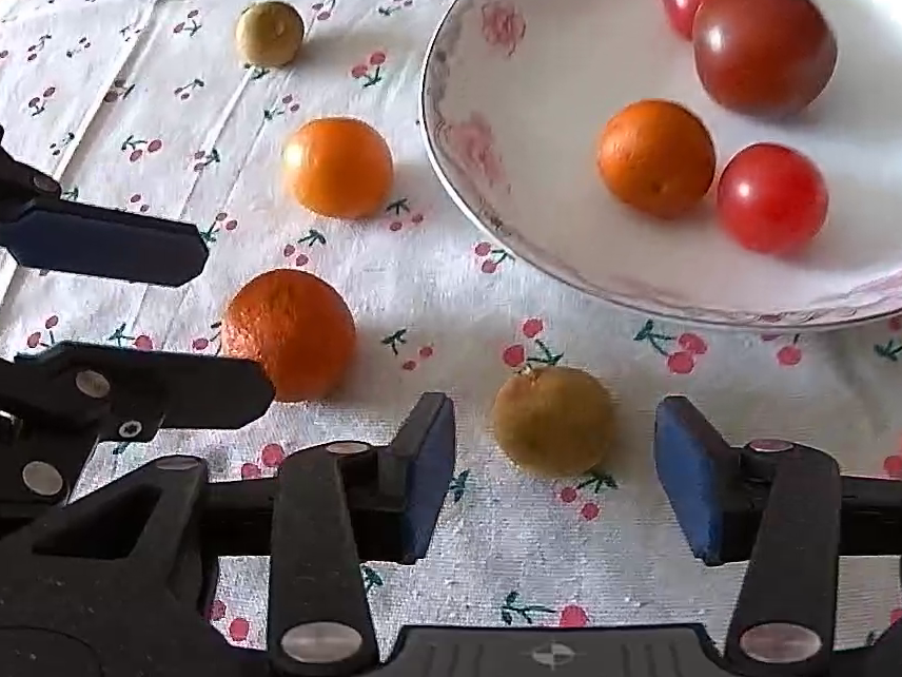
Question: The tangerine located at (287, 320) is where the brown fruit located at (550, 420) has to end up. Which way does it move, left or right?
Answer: Left

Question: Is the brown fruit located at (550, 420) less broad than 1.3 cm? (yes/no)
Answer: No

